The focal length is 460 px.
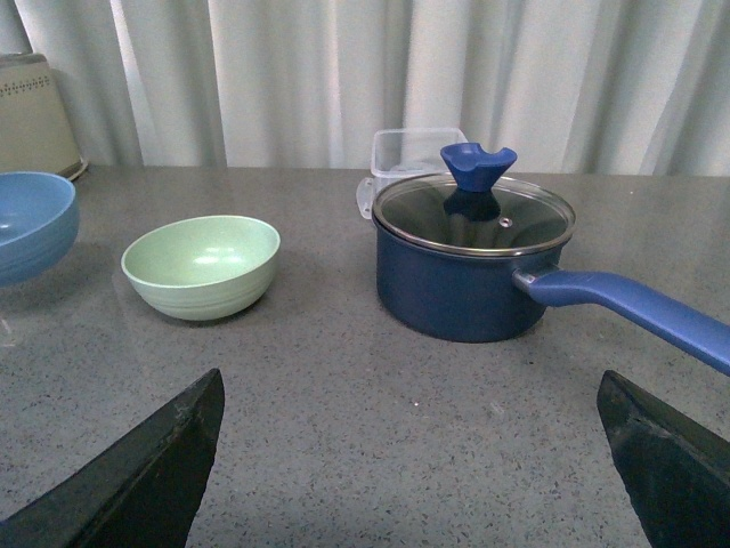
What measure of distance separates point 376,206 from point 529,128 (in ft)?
1.48

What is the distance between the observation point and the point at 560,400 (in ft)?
1.04

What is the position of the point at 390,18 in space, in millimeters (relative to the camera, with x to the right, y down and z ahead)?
(37, -379, 657)

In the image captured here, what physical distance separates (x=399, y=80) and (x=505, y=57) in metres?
0.16

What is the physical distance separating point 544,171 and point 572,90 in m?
0.13

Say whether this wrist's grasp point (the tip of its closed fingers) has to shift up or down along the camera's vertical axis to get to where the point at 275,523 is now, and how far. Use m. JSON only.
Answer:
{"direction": "down", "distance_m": 0.109}

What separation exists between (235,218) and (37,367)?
207 millimetres

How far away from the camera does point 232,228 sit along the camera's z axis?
455 millimetres

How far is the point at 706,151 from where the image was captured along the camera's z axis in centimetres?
74.2

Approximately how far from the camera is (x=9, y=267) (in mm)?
346

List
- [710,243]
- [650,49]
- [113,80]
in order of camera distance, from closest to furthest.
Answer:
[710,243]
[650,49]
[113,80]

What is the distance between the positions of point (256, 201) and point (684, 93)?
2.223ft

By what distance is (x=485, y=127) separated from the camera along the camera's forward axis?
748 mm

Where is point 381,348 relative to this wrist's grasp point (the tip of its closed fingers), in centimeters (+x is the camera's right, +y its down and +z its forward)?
(0.5, 3.4, 26.7)

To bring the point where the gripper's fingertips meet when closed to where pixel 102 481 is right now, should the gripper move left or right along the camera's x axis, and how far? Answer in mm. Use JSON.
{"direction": "left", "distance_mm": 47}

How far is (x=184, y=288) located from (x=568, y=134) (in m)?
0.64

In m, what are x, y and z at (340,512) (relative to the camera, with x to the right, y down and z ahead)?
(-0.014, 0.128, 0.249)

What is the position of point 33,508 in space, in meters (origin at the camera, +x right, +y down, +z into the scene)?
(-0.045, 0.031, 0.062)

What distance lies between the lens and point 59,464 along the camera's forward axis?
0.28 metres

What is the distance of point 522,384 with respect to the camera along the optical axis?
33.3 centimetres

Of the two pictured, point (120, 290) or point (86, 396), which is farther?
point (120, 290)

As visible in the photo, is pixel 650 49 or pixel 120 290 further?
pixel 650 49

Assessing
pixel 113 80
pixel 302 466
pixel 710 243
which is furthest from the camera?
pixel 113 80

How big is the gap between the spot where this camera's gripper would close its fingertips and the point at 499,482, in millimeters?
202

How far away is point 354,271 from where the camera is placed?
47.5 centimetres

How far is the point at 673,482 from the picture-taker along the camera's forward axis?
79 millimetres

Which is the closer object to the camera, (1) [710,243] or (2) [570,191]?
(1) [710,243]
